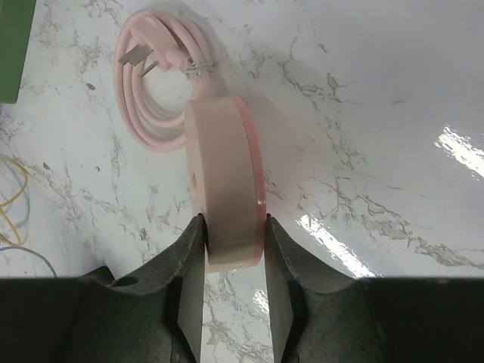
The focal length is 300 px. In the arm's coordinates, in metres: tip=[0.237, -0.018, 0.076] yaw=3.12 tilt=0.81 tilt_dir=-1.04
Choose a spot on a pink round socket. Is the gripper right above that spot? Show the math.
Pink round socket: at (226, 159)
Spot straight below the gripper: (236, 223)
Gap right in the picture ≈ -0.001 m
Gap up in the picture ≈ 0.033 m
Picture right, in the arm's axes = (cos(yaw), sin(yaw)) = (cos(3.12), sin(3.12)) = (-1.000, 0.022)
Picture up, in the arm's axes = (-sin(yaw), cos(yaw)) = (-0.022, -1.000)
Move = gap right × picture right + gap up × picture up = -0.001 × (-1.000, 0.022) + 0.033 × (-0.022, -1.000) = (0.000, -0.033) m
New position = tip + move = (0.237, -0.018) + (0.000, -0.033) = (0.237, -0.051) m
Distance to move = √(0.000² + (-0.033)²) = 0.033 m
Lined up (within 0.02 m)? 0.033 ≥ 0.02, so no
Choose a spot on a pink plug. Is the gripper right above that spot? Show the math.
Pink plug: at (134, 55)
Spot straight below the gripper: (236, 223)
Gap right in the picture ≈ -0.114 m
Gap up in the picture ≈ 0.101 m
Picture right, in the arm's axes = (cos(yaw), sin(yaw)) = (cos(3.12), sin(3.12)) = (-1.000, 0.022)
Picture up, in the arm's axes = (-sin(yaw), cos(yaw)) = (-0.022, -1.000)
Move = gap right × picture right + gap up × picture up = -0.114 × (-1.000, 0.022) + 0.101 × (-0.022, -1.000) = (0.112, -0.104) m
New position = tip + move = (0.237, -0.018) + (0.112, -0.104) = (0.349, -0.122) m
Distance to move = √(0.112² + (-0.104)²) = 0.153 m
Lined up (within 0.02 m)? 0.153 ≥ 0.02, so no
